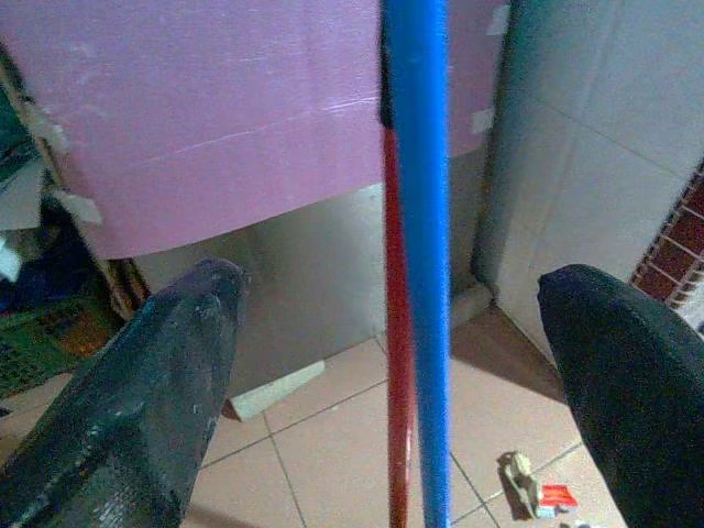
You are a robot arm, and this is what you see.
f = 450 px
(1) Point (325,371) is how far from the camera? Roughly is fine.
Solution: 979 millimeters
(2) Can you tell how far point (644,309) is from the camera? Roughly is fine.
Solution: 73 millimeters
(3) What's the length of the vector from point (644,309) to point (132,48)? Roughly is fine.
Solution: 483 millimeters
